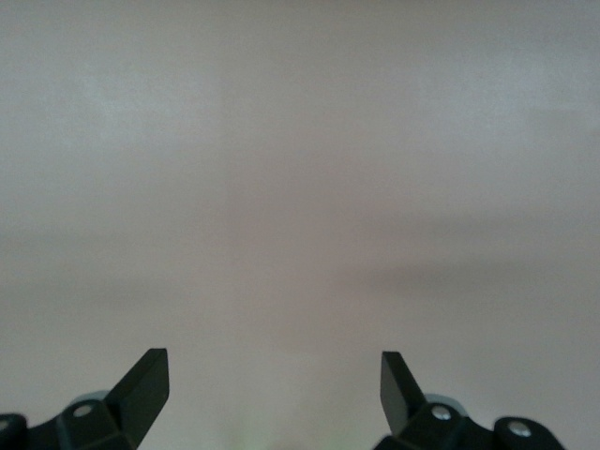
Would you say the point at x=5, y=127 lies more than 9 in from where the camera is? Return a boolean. True
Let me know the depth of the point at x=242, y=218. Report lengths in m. Maybe 0.573 m.
